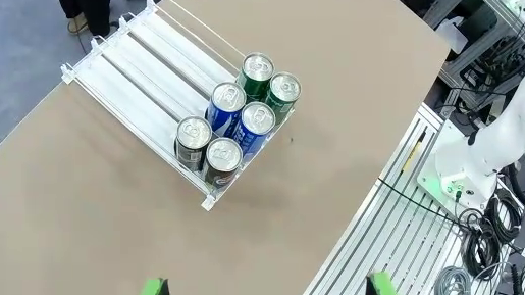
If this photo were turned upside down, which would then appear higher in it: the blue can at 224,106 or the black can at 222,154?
The black can.
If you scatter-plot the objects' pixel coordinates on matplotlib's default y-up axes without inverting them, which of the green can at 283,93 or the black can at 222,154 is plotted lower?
The green can.
